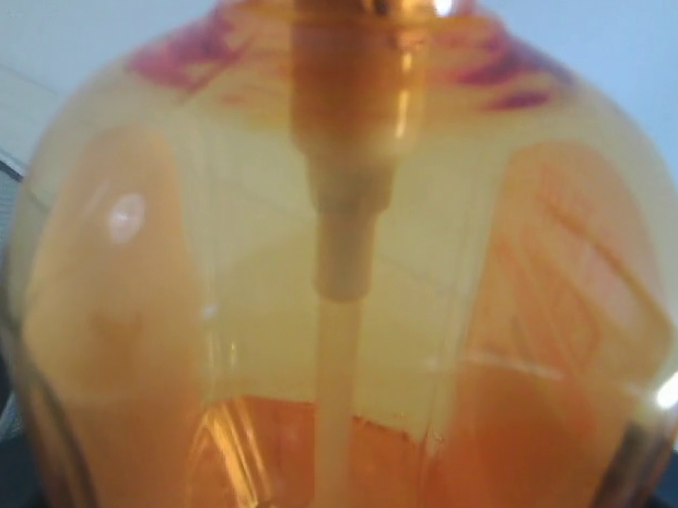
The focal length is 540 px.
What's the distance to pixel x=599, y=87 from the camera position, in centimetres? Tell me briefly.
From the lens, pixel x=599, y=87 is about 40.3 centimetres away.
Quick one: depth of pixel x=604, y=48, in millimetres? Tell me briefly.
The distance between the lens and pixel x=604, y=48 is 391 millimetres.
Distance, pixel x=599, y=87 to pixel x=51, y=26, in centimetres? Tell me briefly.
The distance from pixel x=599, y=87 to pixel x=51, y=26 is 42.8 centimetres.
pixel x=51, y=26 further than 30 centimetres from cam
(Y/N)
Y
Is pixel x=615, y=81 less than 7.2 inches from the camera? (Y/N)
N
